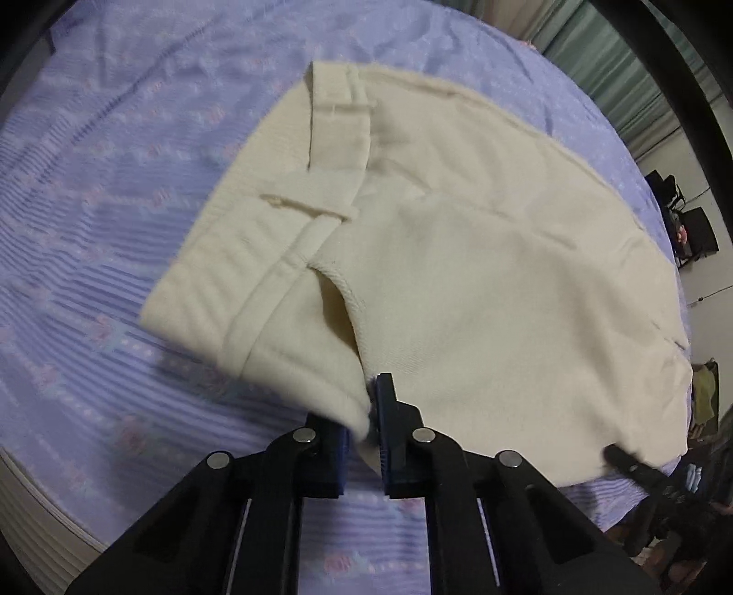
**Estimate depth: point column 269, row 124. A rough figure will do.**
It's 18 centimeters away.

**Estimate the real-world distance between point column 269, row 124 and point column 265, row 325. A rough figure will do.**
Roughly 17 centimeters in a straight line.

**What is the depth value of point column 531, row 133? A rough figure will do.**
Estimated at 26 centimeters.

**I need to know which of point column 563, row 211 and point column 222, row 330 is farther from the camera.**
Point column 563, row 211 is the more distant one.

**Camera-to-point column 353, row 526 range? A rough figure will do.**
Point column 353, row 526 sits about 13 centimeters away.

